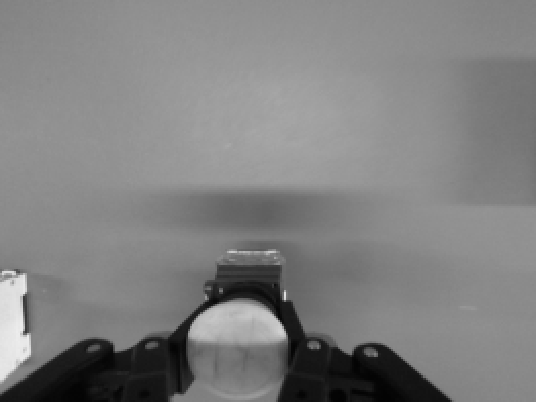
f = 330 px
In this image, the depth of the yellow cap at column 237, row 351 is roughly 4.6in.
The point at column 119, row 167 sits 10.0in from the camera.
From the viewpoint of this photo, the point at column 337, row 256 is 10.3in away.
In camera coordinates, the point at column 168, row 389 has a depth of 3.5in.
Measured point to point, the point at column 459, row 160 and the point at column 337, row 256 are 4.8in apart.
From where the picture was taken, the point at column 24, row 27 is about 9.5in away.
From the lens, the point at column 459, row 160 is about 9.9in away.
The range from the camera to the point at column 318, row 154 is 9.9in.
